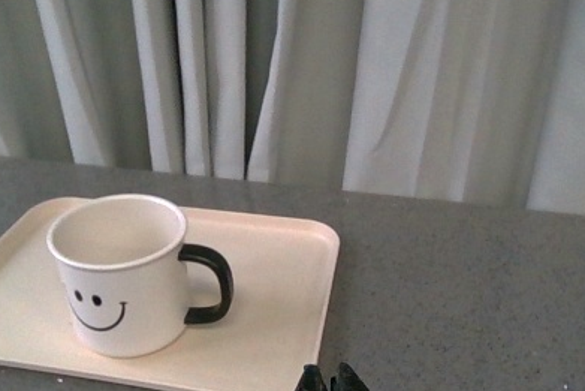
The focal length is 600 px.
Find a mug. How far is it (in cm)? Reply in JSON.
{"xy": [118, 247], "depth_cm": 44.2}
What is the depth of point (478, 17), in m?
0.51
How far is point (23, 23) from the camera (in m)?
0.63
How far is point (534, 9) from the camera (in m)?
0.52
